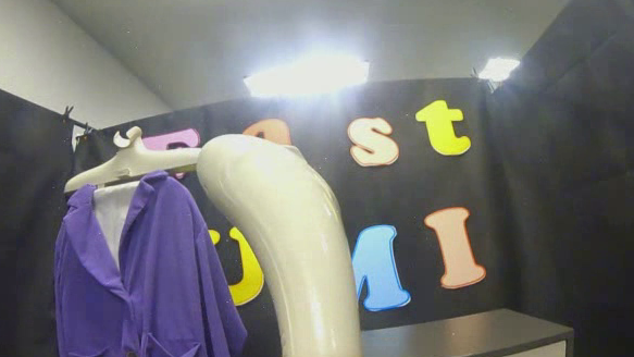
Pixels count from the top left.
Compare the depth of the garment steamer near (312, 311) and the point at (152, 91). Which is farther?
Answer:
the point at (152, 91)
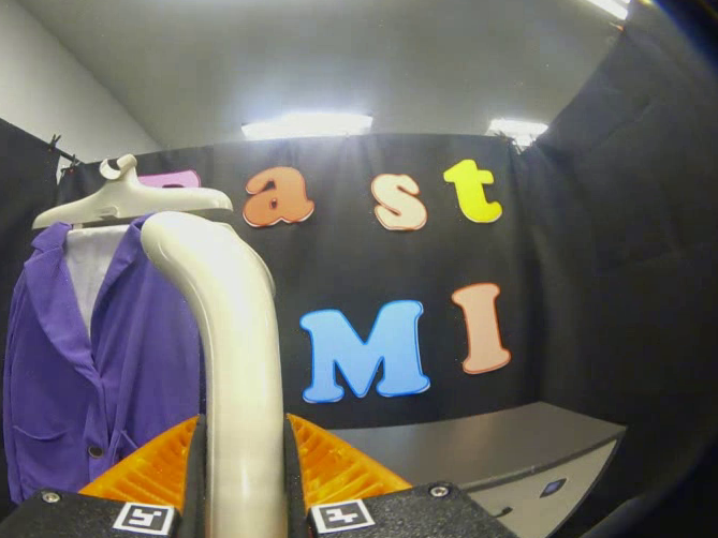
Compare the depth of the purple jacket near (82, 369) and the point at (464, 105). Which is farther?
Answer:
the point at (464, 105)
